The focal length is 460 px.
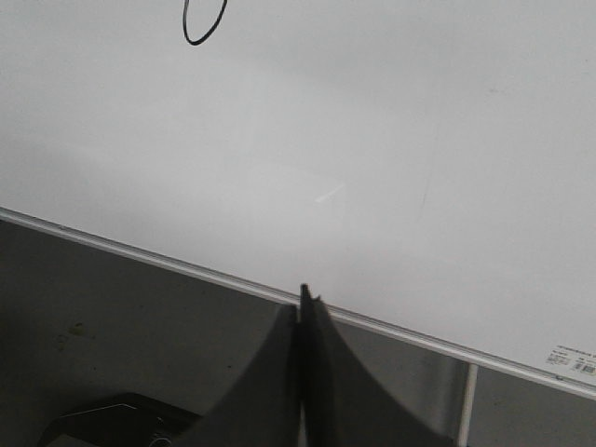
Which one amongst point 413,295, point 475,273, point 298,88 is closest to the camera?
point 298,88

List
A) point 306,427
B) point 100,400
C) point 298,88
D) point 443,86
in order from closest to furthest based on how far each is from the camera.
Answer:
point 306,427 → point 443,86 → point 298,88 → point 100,400

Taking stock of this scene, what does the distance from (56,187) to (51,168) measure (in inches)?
0.93

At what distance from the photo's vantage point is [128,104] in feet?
1.294

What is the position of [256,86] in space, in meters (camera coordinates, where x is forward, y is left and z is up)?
(0.353, 0.030, 0.097)

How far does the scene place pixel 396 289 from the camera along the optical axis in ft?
1.405

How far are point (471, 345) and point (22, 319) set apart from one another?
3.736ft

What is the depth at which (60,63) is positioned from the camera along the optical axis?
0.390 m

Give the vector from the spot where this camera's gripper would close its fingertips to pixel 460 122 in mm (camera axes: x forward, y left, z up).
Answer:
(210, -114, 96)

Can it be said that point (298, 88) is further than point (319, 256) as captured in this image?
No

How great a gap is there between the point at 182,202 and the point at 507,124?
286mm

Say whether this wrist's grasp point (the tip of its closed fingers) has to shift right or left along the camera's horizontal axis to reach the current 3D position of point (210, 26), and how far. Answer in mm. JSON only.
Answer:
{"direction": "left", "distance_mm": 65}

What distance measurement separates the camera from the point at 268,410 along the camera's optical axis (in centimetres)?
6.9

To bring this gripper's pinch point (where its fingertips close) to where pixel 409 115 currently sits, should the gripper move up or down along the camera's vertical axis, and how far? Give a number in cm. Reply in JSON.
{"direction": "up", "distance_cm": 10.3}

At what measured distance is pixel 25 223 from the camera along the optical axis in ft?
1.691

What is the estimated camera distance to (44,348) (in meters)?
1.147

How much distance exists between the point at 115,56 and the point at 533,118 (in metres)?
0.317

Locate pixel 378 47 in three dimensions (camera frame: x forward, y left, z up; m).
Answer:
(0.314, -0.057, 0.112)

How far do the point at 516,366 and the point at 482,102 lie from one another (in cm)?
29.1

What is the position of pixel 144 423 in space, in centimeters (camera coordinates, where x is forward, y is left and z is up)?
(96.3, 31.3, -43.8)

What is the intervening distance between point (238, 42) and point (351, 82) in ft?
0.289

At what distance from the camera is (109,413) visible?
0.982 m

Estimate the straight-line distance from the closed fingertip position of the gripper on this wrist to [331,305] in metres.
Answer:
0.357

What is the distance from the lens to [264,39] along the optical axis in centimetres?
33.2

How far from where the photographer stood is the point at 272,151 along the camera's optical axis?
14.98 inches

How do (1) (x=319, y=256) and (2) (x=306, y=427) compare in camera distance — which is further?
(1) (x=319, y=256)

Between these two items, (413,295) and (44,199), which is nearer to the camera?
(413,295)
